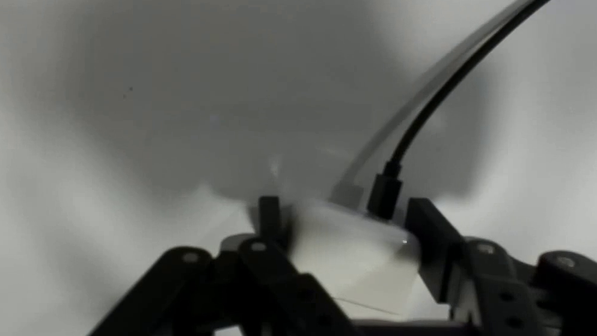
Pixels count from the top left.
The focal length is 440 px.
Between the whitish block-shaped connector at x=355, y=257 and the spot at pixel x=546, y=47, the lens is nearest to the whitish block-shaped connector at x=355, y=257.
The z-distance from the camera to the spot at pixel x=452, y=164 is 17.7 centimetres.
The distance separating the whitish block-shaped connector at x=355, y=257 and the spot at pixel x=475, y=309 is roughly 5.6 centimetres.
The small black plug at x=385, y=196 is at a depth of 16.3 centimetres.
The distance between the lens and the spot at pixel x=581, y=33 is 17.6 centimetres.
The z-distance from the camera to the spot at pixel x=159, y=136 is 17.0 centimetres.
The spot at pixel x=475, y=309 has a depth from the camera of 9.7 centimetres.
